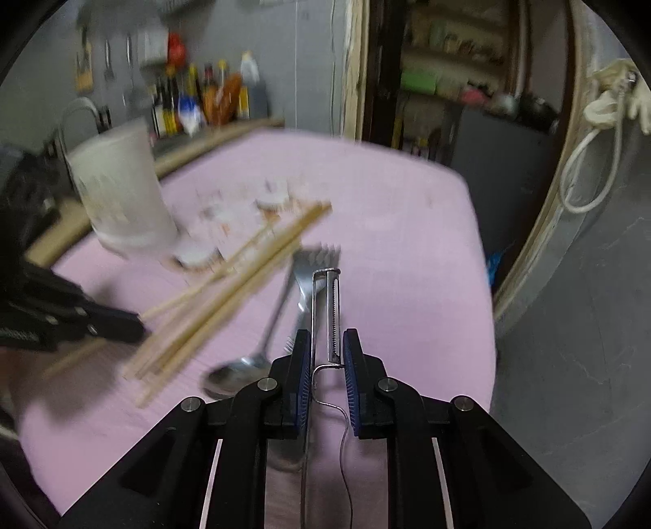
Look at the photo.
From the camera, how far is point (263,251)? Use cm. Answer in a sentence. The distance between the lens and point (263,251) is 22.0 cm.
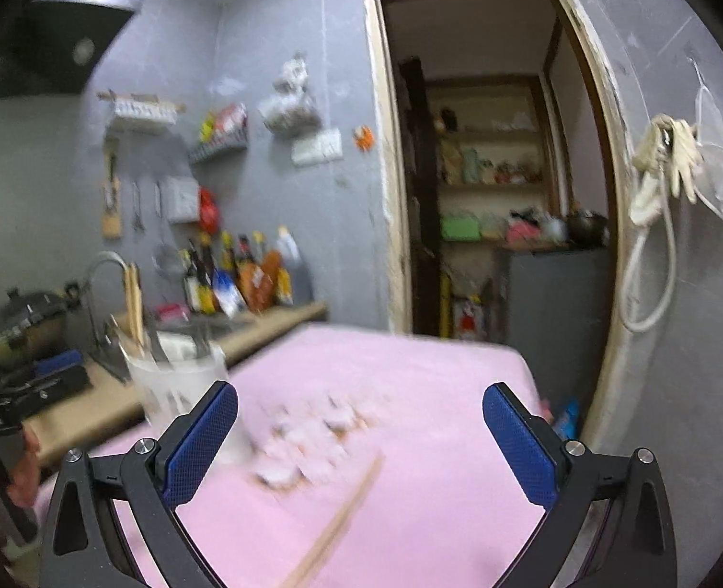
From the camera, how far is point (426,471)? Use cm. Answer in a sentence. The distance between the lens and point (426,471) is 24.8 cm.
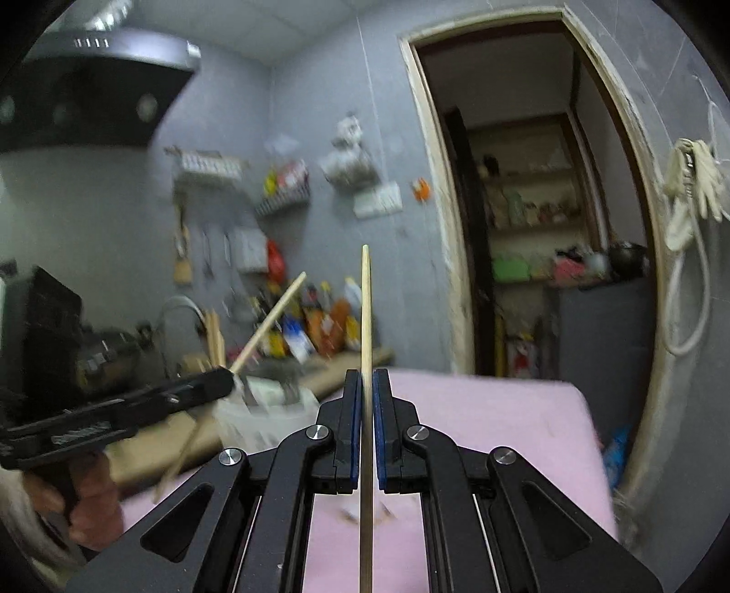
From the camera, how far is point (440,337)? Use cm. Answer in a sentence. The distance between the lens and point (440,337) is 86.0 cm.
